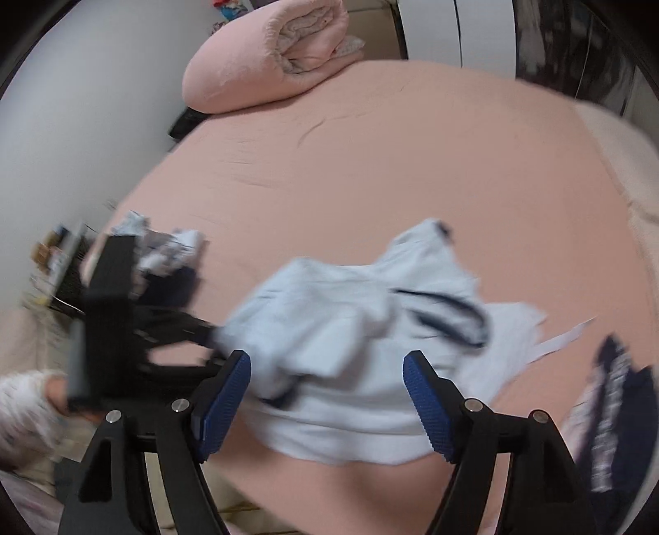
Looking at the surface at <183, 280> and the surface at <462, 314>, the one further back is the surface at <183, 280>.
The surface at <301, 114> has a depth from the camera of 0.580 m.
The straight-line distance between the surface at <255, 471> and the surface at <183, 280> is 0.285 m.
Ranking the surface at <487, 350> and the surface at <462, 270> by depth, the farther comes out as the surface at <462, 270>.
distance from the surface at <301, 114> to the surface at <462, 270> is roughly 0.590 m
